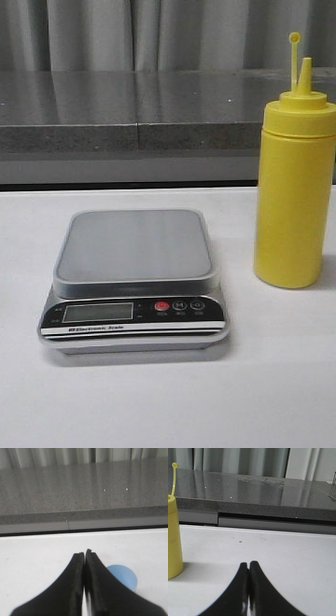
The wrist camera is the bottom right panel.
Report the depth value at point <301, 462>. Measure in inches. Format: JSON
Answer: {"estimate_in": 43}
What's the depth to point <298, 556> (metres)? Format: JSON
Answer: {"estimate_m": 0.48}
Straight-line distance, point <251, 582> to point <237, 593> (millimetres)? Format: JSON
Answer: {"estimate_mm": 15}
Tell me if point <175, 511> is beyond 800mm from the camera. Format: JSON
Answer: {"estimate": false}
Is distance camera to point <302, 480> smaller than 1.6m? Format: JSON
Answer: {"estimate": true}
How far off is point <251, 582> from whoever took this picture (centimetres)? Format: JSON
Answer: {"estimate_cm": 9}
